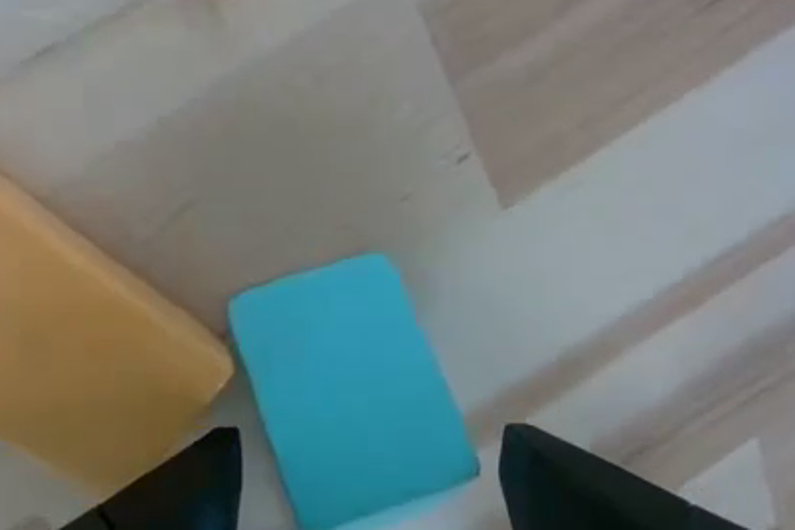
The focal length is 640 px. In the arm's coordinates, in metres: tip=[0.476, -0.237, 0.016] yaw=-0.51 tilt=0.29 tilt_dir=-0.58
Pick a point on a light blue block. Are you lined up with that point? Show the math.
Light blue block: at (358, 410)
Where the gripper would land: (370, 456)
Error right in the image ≈ -0.004 m
Error up in the image ≈ 0.013 m
Image right, in the arm's axes = (cos(yaw), sin(yaw)) = (cos(-0.51), sin(-0.51)) = (0.873, -0.488)
Image up, in the arm's axes = (-sin(yaw), cos(yaw)) = (0.488, 0.873)
Move = error right × image right + error up × image up = -0.004 × (0.873, -0.488) + 0.013 × (0.488, 0.873) = (0.003, 0.013) m
Goal = tip + move = (0.476, -0.237) + (0.003, 0.013) = (0.479, -0.224) m
Length of the move = √(0.003² + 0.013²) = 0.013 m
Lined up (within 0.02 m)? 0.013 < 0.02, so yes
